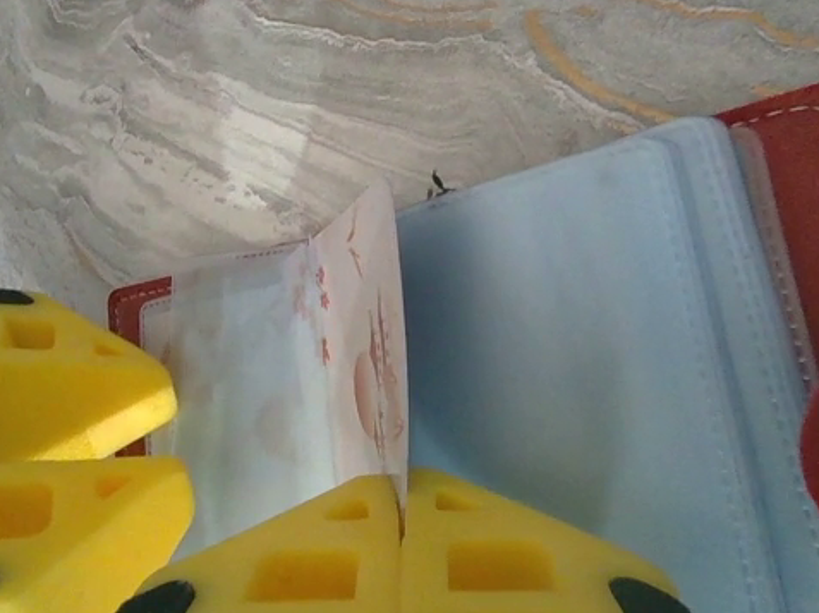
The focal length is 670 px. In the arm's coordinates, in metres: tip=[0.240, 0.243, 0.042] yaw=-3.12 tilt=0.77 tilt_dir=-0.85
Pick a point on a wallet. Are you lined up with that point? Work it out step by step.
Wallet: at (649, 308)
Going straight down, the gripper lands at: (486, 469)
Offset right in the image: about 0.034 m
Offset up in the image: about 0.026 m
Image right, in the arm's axes = (cos(yaw), sin(yaw)) = (cos(-3.12), sin(-3.12)) = (-1.000, -0.022)
Image up, in the arm's axes = (-sin(yaw), cos(yaw)) = (0.022, -1.000)
Move = offset right * image right + offset up * image up = 0.034 * (-1.000, -0.022) + 0.026 * (0.022, -1.000) = (-0.033, -0.027) m
Target = tip + move = (0.240, 0.243) + (-0.033, -0.027) = (0.207, 0.216) m
Distance to move = sqrt((-0.033)^2 + (-0.027)^2) = 0.043 m
Lined up (within 0.02 m)? 0.043 >= 0.02, so no
